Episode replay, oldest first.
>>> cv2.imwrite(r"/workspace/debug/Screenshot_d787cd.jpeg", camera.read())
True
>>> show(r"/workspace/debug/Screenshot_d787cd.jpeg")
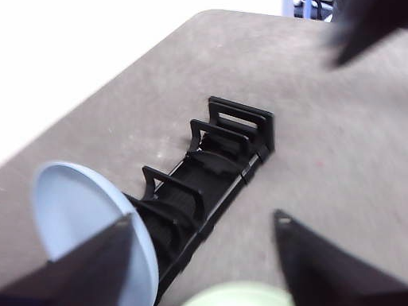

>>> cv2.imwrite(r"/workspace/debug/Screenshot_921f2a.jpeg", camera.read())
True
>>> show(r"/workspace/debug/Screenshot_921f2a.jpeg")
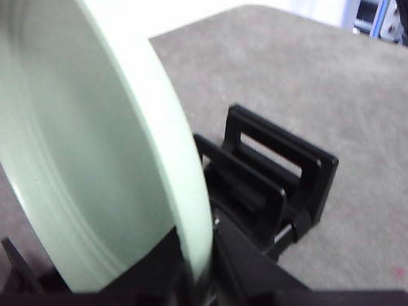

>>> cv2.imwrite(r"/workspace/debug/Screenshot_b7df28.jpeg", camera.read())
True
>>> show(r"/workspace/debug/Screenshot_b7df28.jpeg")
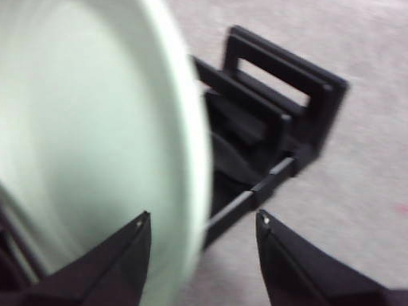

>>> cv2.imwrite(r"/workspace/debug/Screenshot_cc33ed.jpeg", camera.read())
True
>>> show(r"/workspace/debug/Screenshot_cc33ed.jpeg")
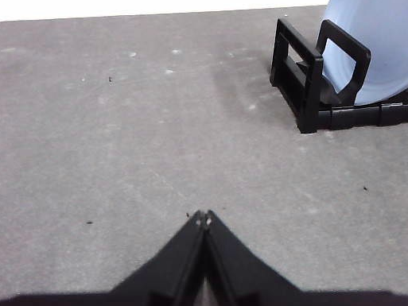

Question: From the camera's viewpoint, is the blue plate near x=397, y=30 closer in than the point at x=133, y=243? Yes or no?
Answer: No.

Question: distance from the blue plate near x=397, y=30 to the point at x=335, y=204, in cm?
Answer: Approximately 20.4 cm.

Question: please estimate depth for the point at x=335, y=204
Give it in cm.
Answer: Approximately 27.8 cm.

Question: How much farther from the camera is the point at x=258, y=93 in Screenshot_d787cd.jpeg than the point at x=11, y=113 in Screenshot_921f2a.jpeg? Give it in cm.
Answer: 51.8 cm.

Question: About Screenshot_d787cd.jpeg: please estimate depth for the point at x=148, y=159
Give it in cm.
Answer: Approximately 62.8 cm.

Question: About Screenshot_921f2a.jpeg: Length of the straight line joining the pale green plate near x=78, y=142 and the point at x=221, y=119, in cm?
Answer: Approximately 31.5 cm.

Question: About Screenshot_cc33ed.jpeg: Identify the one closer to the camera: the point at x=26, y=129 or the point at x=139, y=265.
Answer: The point at x=139, y=265.

